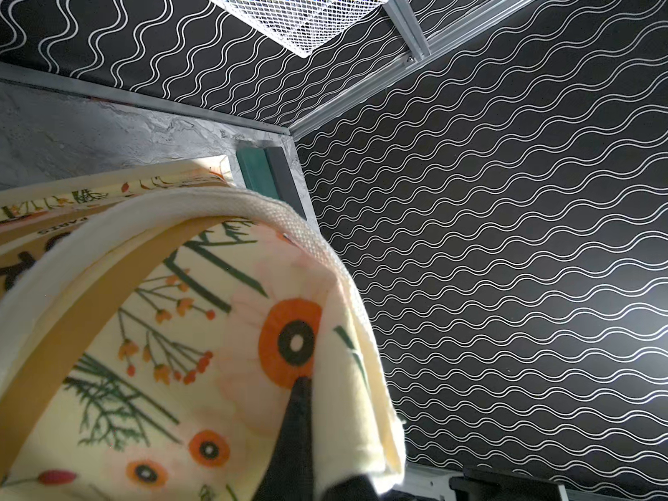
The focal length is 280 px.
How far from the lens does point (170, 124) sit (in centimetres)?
48.5

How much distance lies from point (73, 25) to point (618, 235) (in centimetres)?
94.9

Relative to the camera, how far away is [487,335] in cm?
72.2

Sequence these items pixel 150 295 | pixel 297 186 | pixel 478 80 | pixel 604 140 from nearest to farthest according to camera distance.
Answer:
pixel 150 295 → pixel 604 140 → pixel 478 80 → pixel 297 186

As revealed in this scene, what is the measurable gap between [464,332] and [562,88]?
1.780 feet

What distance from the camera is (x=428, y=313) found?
783mm

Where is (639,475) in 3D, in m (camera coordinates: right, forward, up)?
(0.639, 0.641, -0.441)

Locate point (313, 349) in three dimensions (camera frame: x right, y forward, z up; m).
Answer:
(-0.008, 0.110, -0.036)

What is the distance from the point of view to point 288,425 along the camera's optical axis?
0.07 metres

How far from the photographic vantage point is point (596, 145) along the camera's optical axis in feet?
1.86

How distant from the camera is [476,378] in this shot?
0.76 metres

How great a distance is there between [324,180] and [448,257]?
41.0 centimetres

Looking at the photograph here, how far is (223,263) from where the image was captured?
0.12m

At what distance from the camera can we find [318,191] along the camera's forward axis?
880mm

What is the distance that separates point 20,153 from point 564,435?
1.10 metres

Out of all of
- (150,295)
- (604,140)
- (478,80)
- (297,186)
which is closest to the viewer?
(150,295)

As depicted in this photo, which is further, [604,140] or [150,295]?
[604,140]

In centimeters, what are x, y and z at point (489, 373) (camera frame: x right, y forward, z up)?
(38.8, 73.8, -28.9)

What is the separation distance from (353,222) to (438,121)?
0.33 m

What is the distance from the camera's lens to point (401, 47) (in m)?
0.64

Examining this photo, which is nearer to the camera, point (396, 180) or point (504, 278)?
point (504, 278)

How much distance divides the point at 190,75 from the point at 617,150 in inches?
31.89

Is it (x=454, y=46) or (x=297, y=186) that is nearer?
(x=454, y=46)
